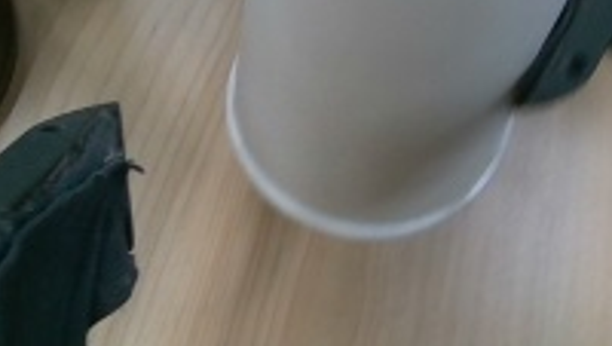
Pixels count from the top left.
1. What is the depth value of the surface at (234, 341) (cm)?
20.3 cm.
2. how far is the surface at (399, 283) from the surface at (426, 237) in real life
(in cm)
1.9 cm.
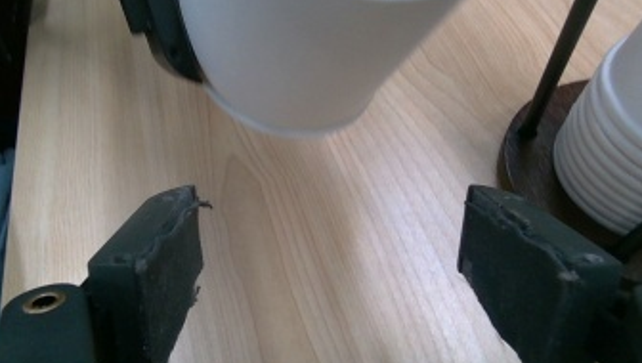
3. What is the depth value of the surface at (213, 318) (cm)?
17.8 cm.
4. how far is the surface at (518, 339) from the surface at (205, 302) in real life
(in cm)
13.8 cm.
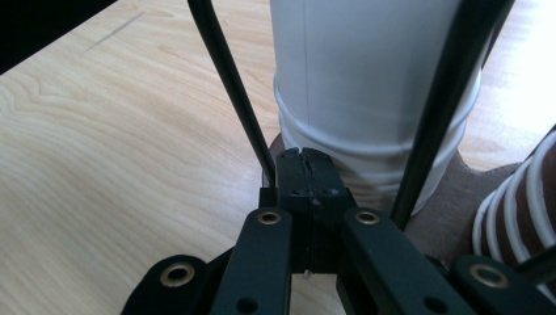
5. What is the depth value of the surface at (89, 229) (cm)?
18.0 cm.
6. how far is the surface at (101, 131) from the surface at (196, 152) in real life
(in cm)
9.5 cm.
